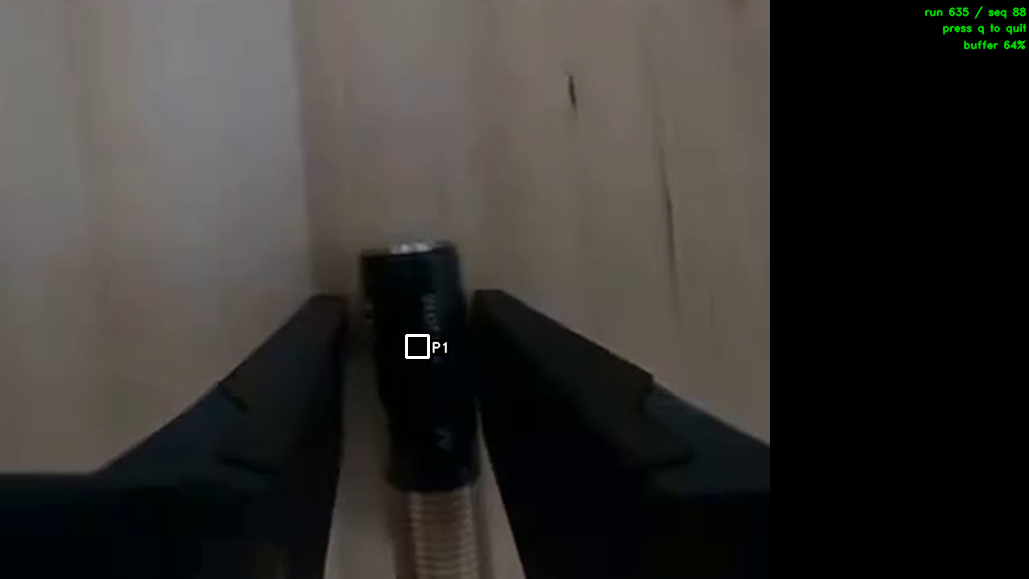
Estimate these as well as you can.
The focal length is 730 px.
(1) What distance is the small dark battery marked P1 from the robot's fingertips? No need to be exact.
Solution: 17 mm
